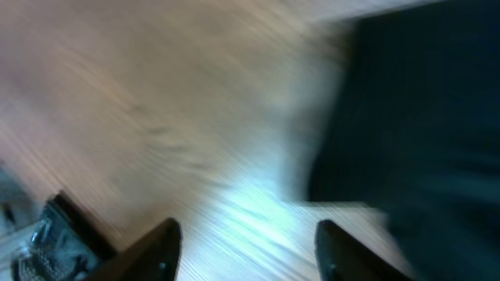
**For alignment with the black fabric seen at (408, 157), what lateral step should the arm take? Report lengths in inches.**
Right by 4.8 in.

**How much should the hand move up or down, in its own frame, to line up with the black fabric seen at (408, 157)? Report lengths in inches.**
Down by 0.8 in.

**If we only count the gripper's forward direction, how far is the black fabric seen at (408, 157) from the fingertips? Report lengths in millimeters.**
98 mm.

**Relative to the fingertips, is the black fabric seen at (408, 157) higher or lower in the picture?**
Higher.

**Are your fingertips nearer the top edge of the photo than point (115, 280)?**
Yes.

